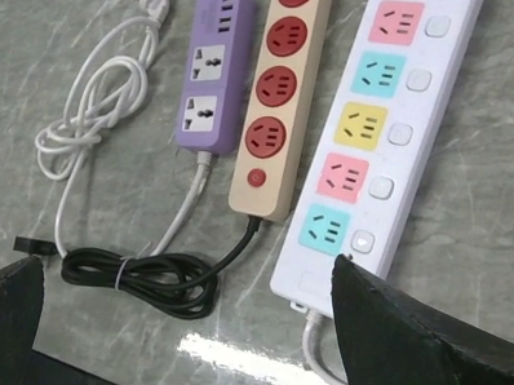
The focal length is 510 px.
How far off are the gripper fingertips from the purple USB socket block at pixel (211,111)? (Unit: inches) A rough figure will do. Reply in plain English.
That's about 13 inches.
